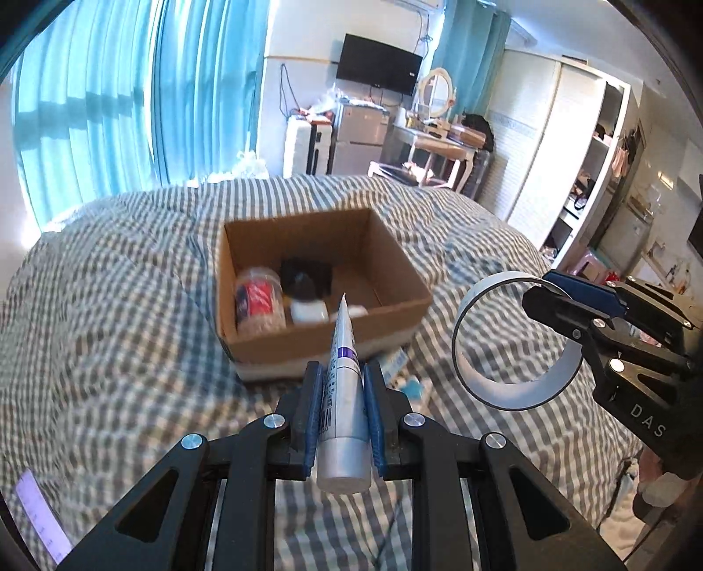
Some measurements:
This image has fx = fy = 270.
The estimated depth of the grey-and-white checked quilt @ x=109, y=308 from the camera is 9.5 inches.
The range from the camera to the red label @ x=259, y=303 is 12.0 inches.
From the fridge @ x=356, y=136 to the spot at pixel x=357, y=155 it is 6.1 inches.
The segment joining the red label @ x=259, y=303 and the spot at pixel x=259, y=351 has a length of 3.3 inches.
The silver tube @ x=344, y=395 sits 3.7 inches from the camera.
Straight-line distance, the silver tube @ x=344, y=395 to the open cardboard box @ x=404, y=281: 10.0 inches.
